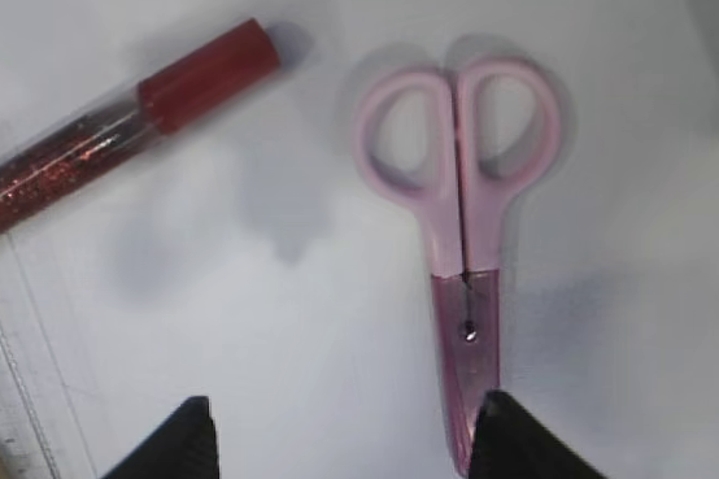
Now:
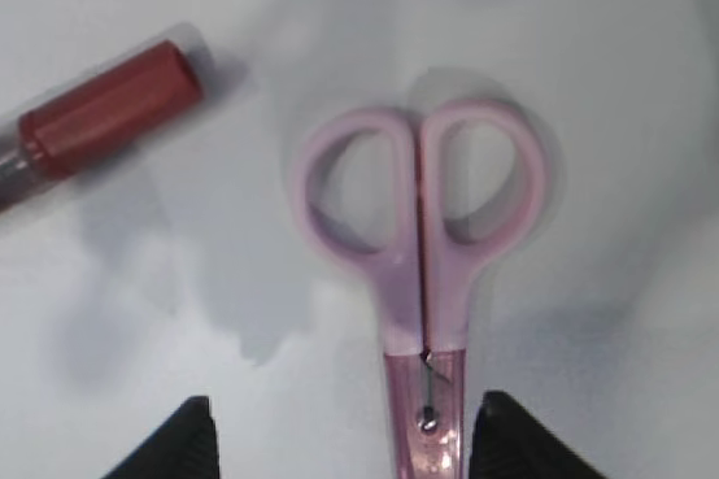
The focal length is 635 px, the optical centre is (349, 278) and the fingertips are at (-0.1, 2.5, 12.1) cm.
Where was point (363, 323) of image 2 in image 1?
[412, 250]
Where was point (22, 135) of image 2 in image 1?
[141, 98]
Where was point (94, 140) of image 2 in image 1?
[198, 100]
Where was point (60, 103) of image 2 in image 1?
[169, 71]
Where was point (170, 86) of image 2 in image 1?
[254, 56]
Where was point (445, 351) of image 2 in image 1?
[482, 271]
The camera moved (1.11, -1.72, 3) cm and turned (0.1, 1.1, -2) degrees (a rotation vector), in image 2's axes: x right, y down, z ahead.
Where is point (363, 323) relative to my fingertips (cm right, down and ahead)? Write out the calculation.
In image 1: (412, 250)
Lens distortion: small
Without the rotation = (412, 250) rotated by (-0.1, -1.1, 2) degrees = (401, 253)
Parallax in y = 253 - 323 = -70 px
Pixels from centre = 253 - 278 = -25 px
Depth = (focal length * move down - pixels from centre * move ahead) / parallax = (635 * (-1.72) - (-25) * 3) / (-70) = (-1092.2 - (-75)) / (-70) = -1017.2 / (-70) = 14.5 cm
Right of the camera = (x - centre x) * depth / focal length = (363 - 349) * 14.5 / 635 = 0.3 cm
Down from the camera = (y - centre y) * depth / focal length = (323 - 278) * 14.5 / 635 = 1.0 cm
From the fingertips = (right, down, depth) - fingertips = (0.3, 1.0, 14.5) - (-0.1, 2.5, 12.1) = (0.4, -1.5, 2.4) cm
Between the fingers? no
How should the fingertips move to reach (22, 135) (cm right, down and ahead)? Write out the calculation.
In image 1: (141, 98)
Lens distortion: small
Without the rotation = (141, 98) rotated by (-0.1, -1.1, 2) degrees = (134, 91)
Parallax in x = 134 - 22 = 112 px
Pixels from centre = 134 - 349 = -215 px
Depth = (focal length * move right - pixels from centre * move ahead) / parallax = (635 * 1.11 - (-215) * 3) / 112 = (704.85 - (-645)) / 112 = 1349.85 / 112 = 12.1 cm
Right of the camera = (x - centre x) * depth / focal length = (22 - 349) * 12.1 / 635 = -6.2 cm
Down from the camera = (y - centre y) * depth / focal length = (135 - 278) * 12.1 / 635 = -2.7 cm
From the fingertips = (right, down, depth) - fingertips = (-6.2, -2.7, 12.1) - (-0.1, 2.5, 12.1) = (-6.1, -5.2, 0.0) cm
Between the fingers? no
